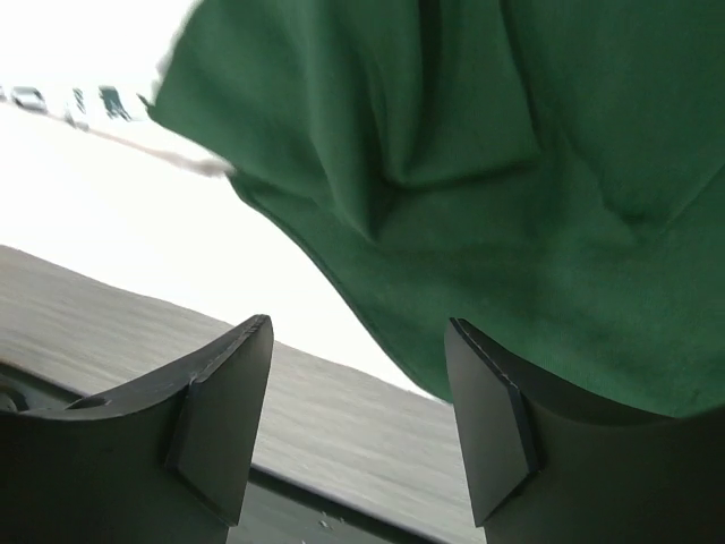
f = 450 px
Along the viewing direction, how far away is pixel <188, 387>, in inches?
3.3 inches
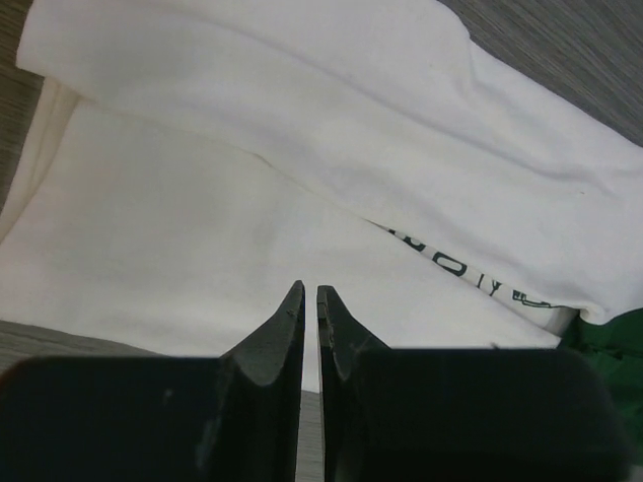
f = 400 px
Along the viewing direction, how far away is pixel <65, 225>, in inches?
7.2 inches
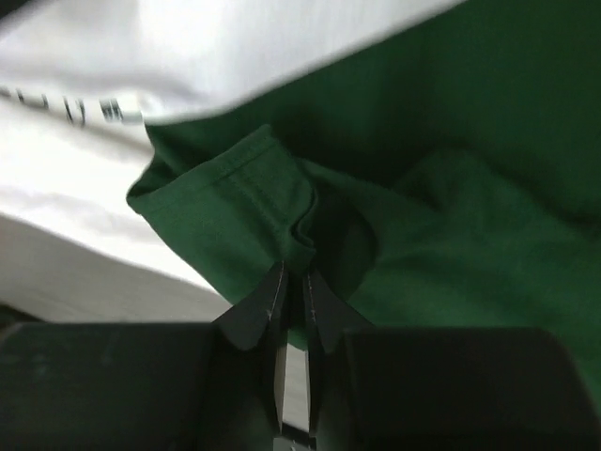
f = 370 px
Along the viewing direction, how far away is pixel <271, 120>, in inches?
7.2 inches
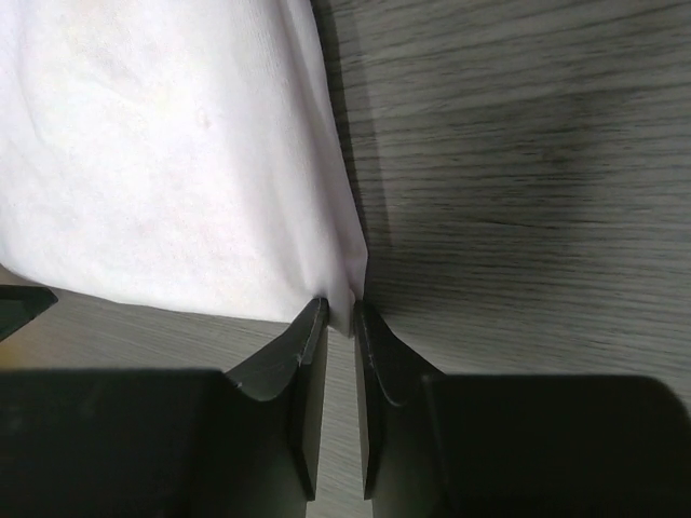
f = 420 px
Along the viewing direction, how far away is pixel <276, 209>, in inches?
5.4 inches
